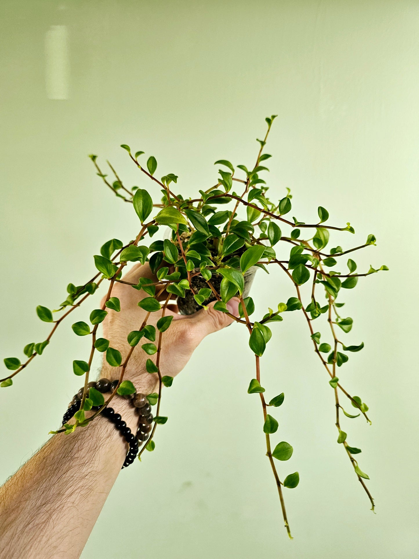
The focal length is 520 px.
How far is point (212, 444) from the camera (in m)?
0.572
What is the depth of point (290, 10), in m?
0.620
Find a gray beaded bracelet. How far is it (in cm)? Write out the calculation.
Position in the image: (133, 398)
Opposite edges: (88, 384), (152, 422)
Size in the image = sqrt((152 - 88)^2 + (422 - 384)^2) = 74 px
Physical size: about 6.2 cm
Depth = focal length * physical size / size in the image = 520 * 6.2 / 74 = 43.6 cm
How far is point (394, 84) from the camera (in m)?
0.611
